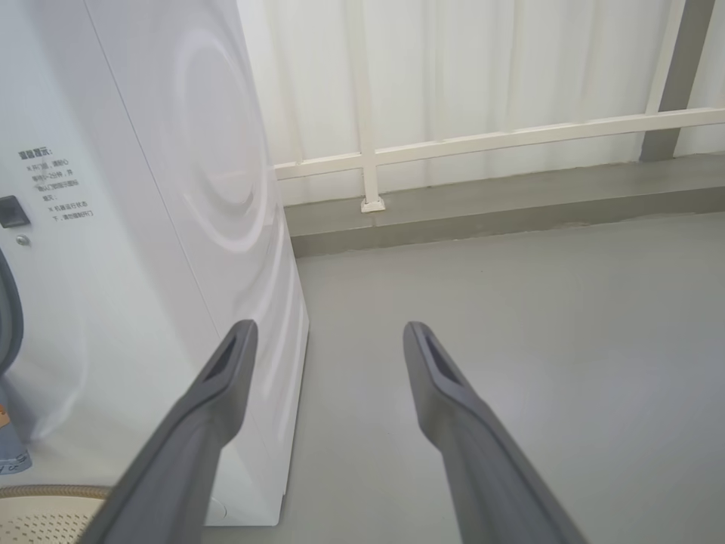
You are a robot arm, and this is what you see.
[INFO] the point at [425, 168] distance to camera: 132.2 centimeters.
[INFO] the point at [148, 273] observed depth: 25.4 centimeters.
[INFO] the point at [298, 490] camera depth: 52.3 centimeters.
